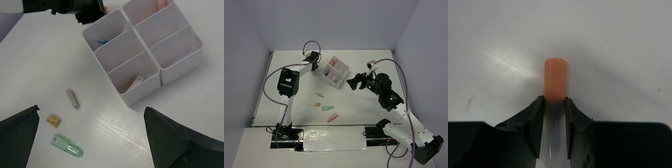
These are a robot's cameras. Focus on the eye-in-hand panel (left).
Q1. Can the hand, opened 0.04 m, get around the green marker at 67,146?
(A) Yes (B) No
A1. A

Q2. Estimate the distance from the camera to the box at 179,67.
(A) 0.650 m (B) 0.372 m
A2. B

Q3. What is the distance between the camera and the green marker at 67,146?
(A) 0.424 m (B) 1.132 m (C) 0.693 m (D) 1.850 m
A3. A

